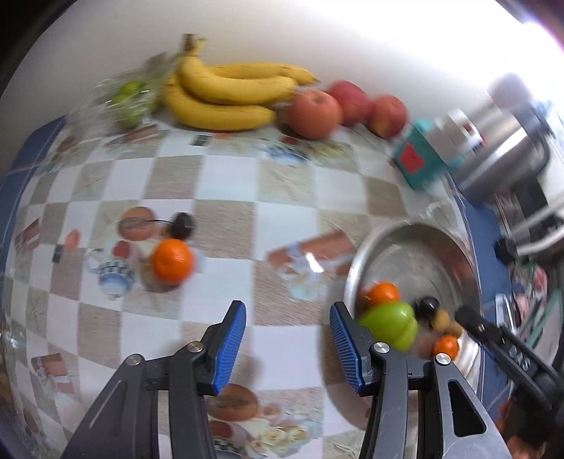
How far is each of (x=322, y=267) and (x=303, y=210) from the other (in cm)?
6.4

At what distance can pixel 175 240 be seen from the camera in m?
0.168

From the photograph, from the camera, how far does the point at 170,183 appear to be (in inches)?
8.36

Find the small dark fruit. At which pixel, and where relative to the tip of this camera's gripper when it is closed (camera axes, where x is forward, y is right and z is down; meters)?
(183, 224), offset (0.054, -0.094, -0.057)

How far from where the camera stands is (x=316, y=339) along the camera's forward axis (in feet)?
0.626

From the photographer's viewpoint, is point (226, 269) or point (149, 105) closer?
point (226, 269)

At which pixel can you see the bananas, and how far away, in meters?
(229, 95), 0.211 meters

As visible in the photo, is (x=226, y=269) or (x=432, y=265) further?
(x=432, y=265)

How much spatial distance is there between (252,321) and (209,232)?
9.4 cm

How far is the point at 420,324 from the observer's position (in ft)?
0.704

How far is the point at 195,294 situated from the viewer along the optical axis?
0.184m

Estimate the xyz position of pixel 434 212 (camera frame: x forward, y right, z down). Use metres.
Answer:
(0.281, 0.236, -0.057)

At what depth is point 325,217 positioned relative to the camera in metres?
0.234

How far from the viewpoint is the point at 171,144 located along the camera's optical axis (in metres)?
0.230

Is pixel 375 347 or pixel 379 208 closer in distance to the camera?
pixel 375 347

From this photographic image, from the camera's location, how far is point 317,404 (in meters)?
0.168

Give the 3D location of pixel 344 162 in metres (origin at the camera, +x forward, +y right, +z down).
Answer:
(0.269, 0.080, -0.116)

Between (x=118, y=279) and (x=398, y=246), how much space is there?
0.312 metres

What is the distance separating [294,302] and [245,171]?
152 mm
